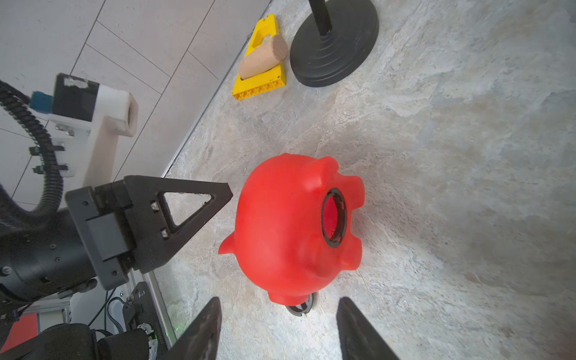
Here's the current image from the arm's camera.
Work out where to send the fingers, relative to themselves, to reach the red pig at (289, 227). Answer in inches. Use a full sentence.
Answer:
In the tool frame, the red pig at (289, 227) is offset from the fingertips by 0.3 inches right, 0.3 inches up and 1.9 inches forward.
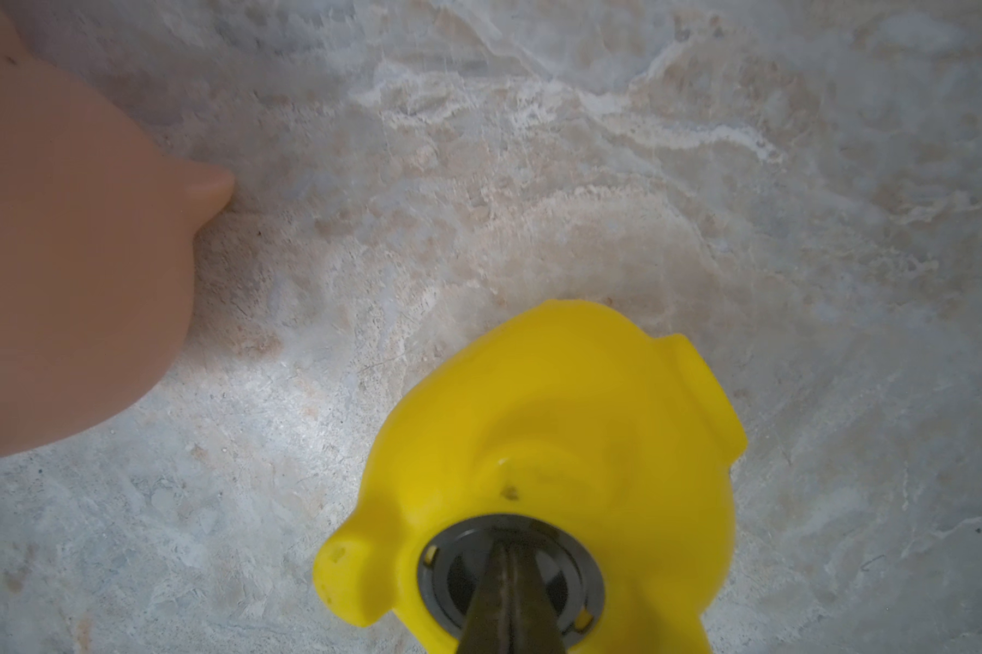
Work out where to send the fingers, relative to themselves, to reach the round stopper at (447, 577). Answer in inches. Use a full sentence.
Answer:
In the tool frame, the round stopper at (447, 577) is offset from the fingertips by 0.6 inches left, 0.1 inches down and 0.1 inches back.
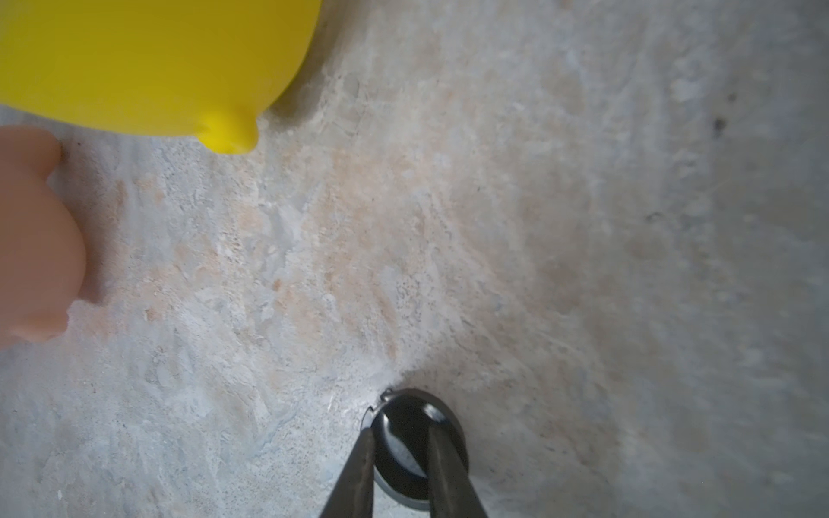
Work out where to send the fingers, relative to themselves, to reach the loose plug at (412, 406). Answer in inches. Use a full sentence.
Answer:
In the tool frame, the loose plug at (412, 406) is offset from the fingertips by 0.1 inches right, 0.4 inches up and 0.2 inches forward.
